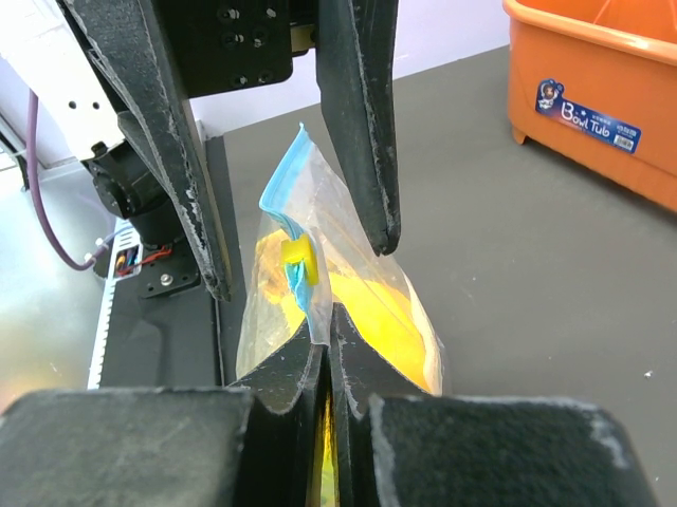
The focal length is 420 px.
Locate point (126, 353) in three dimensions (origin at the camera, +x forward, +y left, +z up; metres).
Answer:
(0.418, 0.215, -0.098)

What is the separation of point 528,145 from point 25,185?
79.4cm

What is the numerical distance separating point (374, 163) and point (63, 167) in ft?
2.624

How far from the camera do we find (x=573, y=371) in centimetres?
33.0

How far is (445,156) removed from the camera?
1.793 feet

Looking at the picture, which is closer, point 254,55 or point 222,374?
point 254,55

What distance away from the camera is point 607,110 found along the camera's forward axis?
0.389 m

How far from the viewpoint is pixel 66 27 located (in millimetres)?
363

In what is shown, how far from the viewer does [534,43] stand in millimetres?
421

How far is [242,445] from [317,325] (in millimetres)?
85

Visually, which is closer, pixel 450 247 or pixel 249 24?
pixel 249 24

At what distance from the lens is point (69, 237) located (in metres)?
0.582

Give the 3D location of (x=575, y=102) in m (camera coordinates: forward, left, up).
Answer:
(0.416, -0.241, 0.157)

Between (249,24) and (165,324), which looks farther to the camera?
(165,324)

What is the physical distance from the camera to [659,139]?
36.1 cm

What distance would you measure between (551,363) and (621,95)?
250mm

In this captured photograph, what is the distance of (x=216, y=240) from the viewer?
95mm
